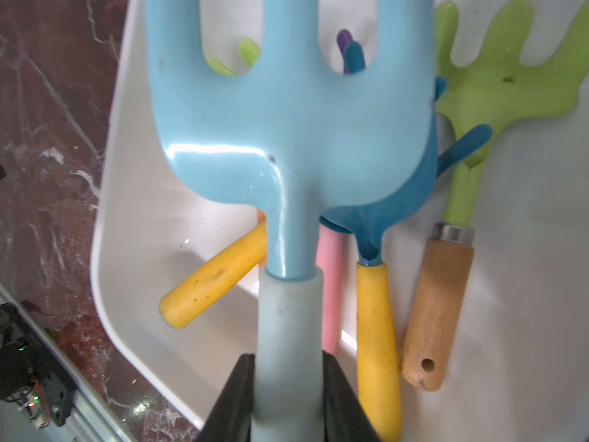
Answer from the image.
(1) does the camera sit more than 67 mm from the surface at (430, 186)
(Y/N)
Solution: Y
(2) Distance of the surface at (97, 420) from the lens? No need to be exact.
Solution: 306 mm
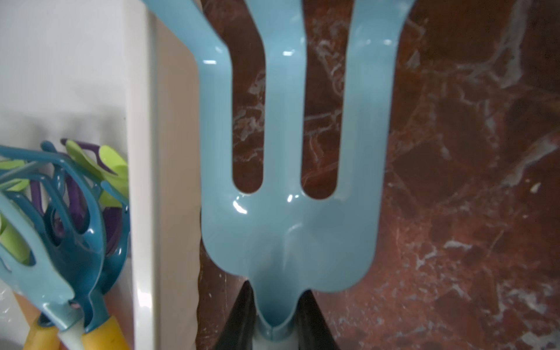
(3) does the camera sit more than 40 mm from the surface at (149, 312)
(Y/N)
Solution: Y
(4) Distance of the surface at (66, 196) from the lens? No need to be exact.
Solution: 135 mm
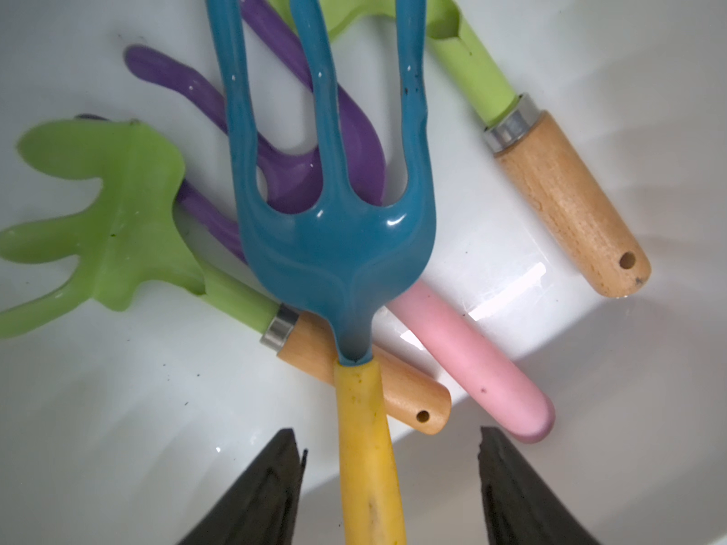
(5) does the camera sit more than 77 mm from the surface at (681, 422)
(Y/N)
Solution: Y
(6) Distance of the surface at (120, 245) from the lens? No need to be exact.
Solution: 119 mm
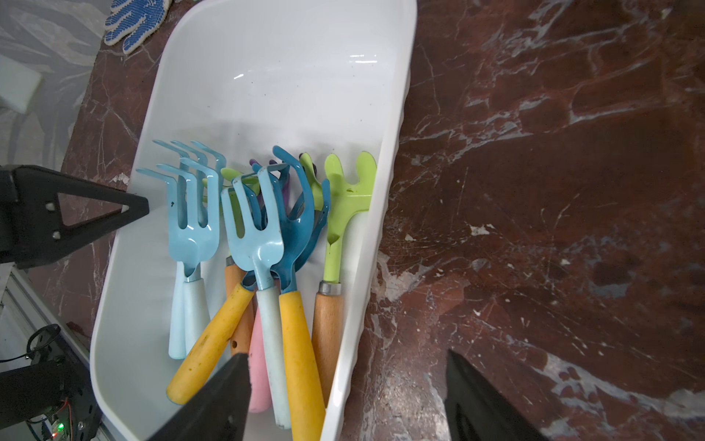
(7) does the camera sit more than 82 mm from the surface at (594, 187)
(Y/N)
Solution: Y
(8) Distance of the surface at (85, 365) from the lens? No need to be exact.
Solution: 348 mm
